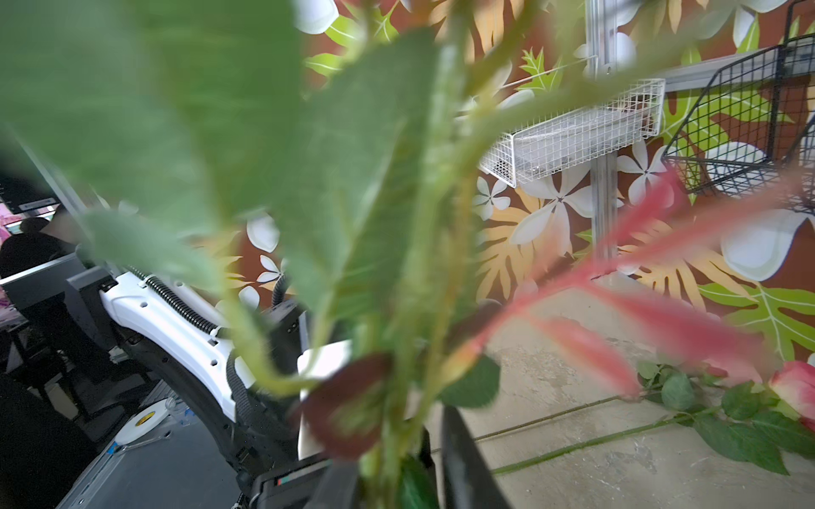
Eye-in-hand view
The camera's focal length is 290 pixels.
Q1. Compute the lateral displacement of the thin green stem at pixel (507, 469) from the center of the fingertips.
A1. Right by 14.4 cm

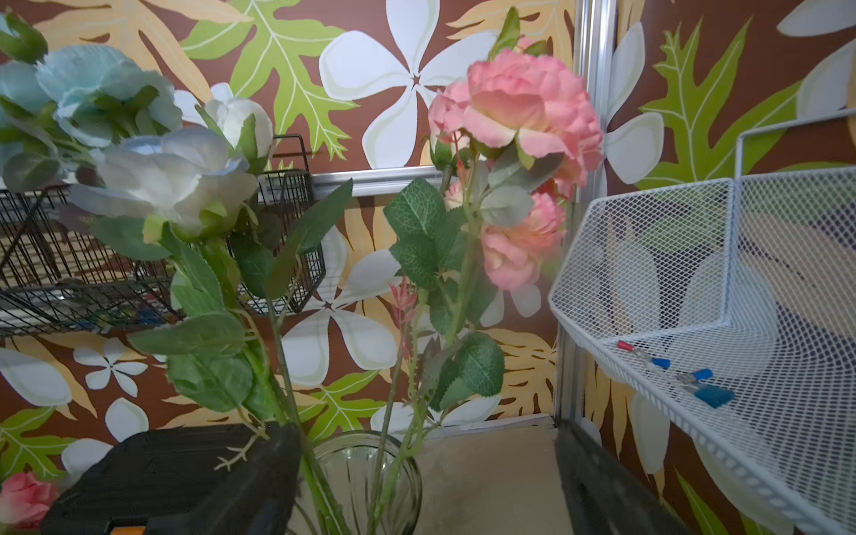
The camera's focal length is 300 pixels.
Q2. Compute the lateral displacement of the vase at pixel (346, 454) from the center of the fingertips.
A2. Left by 5.7 cm

